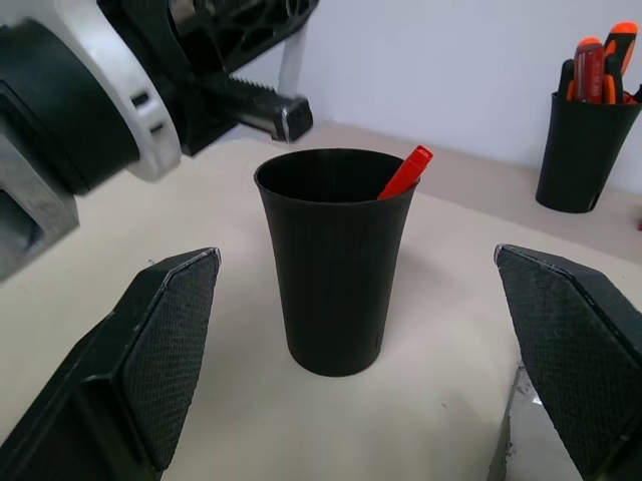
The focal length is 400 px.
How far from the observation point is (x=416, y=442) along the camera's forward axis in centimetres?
19.1

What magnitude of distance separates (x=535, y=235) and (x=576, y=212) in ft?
0.30

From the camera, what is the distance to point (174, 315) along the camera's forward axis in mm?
73

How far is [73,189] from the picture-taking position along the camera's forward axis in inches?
4.41

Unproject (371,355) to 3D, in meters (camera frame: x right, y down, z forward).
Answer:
(0.031, 0.066, 0.229)

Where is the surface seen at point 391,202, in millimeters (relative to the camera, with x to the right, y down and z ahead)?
(32, -16, 169)

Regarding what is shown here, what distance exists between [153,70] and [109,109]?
0.068 ft

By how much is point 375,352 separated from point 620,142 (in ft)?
1.21

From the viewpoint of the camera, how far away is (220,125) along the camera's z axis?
137 mm

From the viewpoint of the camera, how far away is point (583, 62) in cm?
37.8

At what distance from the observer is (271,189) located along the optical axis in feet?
0.70

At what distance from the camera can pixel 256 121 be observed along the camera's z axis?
0.12 m

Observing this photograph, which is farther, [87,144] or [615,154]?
[615,154]

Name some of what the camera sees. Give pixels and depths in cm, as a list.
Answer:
- cup (337, 261): 18.0 cm
- red marker (407, 172): 18.1 cm

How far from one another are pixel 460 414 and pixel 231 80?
19.0 cm

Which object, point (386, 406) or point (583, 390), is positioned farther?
point (386, 406)

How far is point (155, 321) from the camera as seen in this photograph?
66 mm
